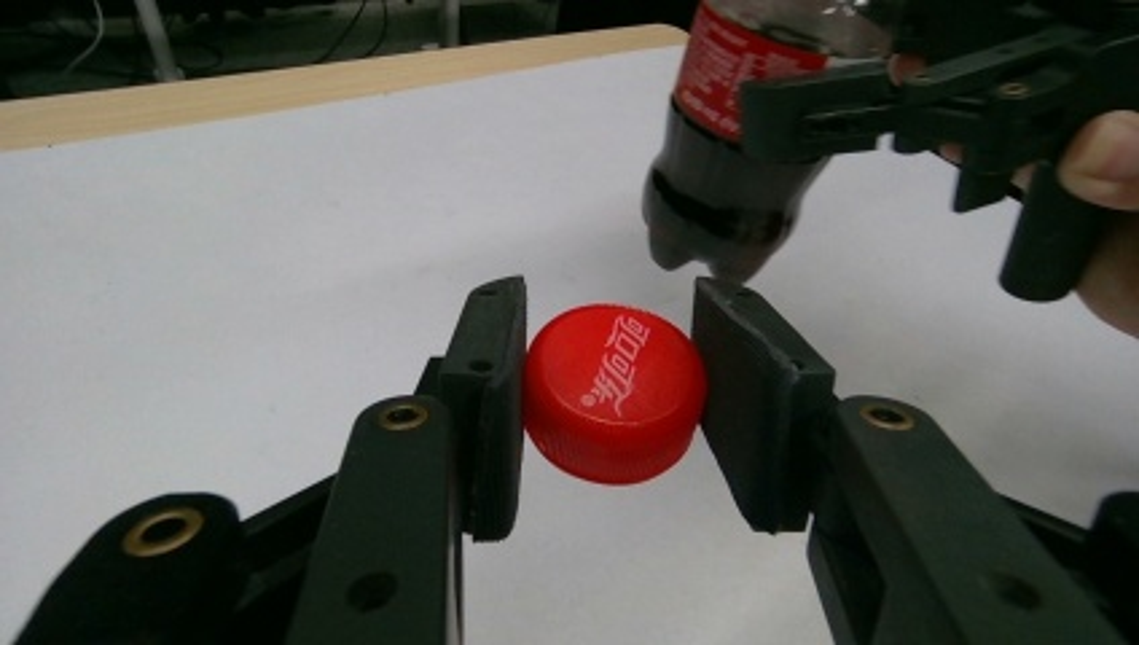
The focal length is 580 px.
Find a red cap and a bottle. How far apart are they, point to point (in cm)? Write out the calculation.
Red cap: pixel (613, 369), depth ≈ 9.8 cm
Bottle: pixel (721, 197), depth ≈ 20.8 cm
Gap in the image plane ≈ 7.1 cm
Depth gap = 20.8 - 9.8 = 11.0 cm
Straight-line distance = √(gap in the image plane² + depth gap²) = √(7.1² + 11.0²) = 13.1 cm
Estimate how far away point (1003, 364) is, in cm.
33.2
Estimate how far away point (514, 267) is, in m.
0.317
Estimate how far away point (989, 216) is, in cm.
44.5
